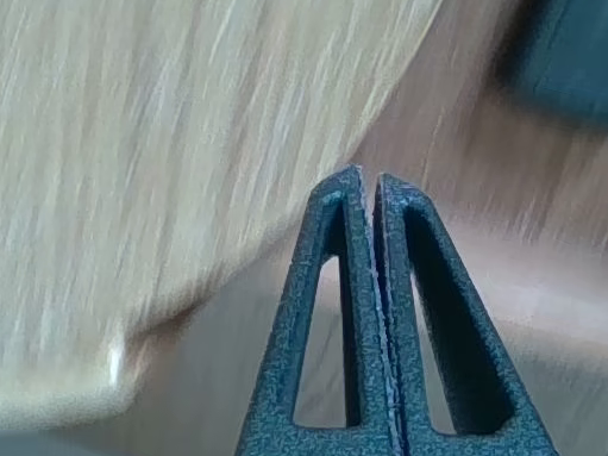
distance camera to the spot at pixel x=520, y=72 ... 262 mm.
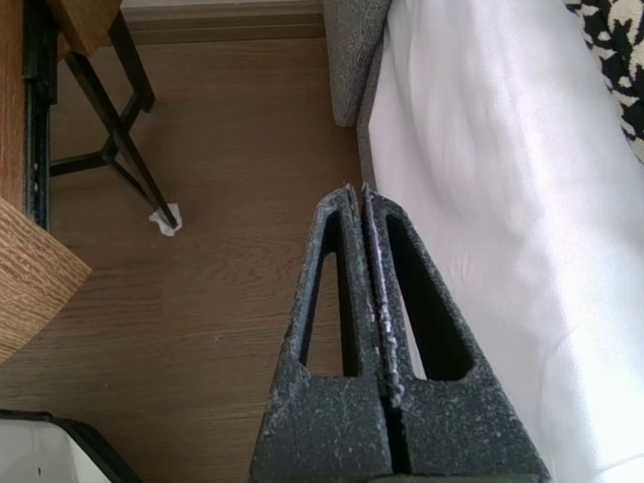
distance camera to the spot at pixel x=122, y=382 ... 809 mm.
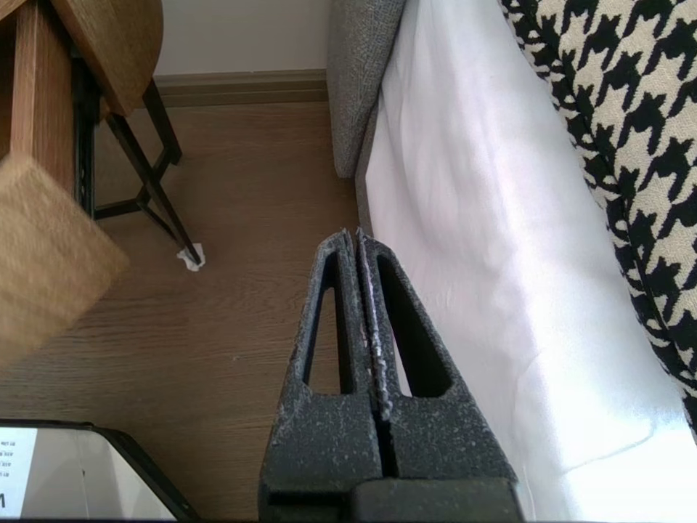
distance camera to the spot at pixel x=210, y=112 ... 1001 mm.
